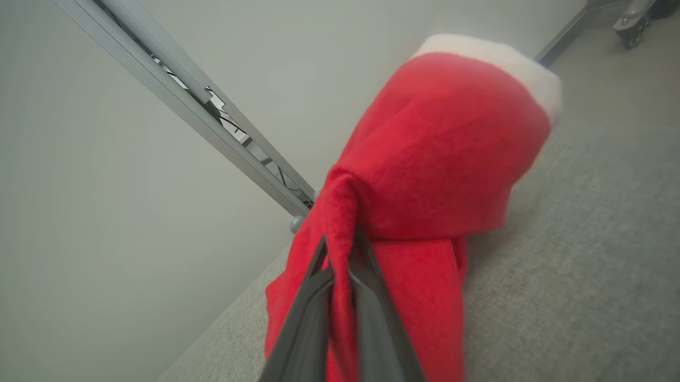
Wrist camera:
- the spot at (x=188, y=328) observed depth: 519 mm
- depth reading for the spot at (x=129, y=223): 410 mm
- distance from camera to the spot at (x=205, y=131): 411 mm
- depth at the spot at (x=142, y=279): 449 mm
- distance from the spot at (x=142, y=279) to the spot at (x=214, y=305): 137 mm
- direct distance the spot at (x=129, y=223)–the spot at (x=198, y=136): 178 mm
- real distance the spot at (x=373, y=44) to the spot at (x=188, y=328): 647 mm
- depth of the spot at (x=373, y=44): 468 mm
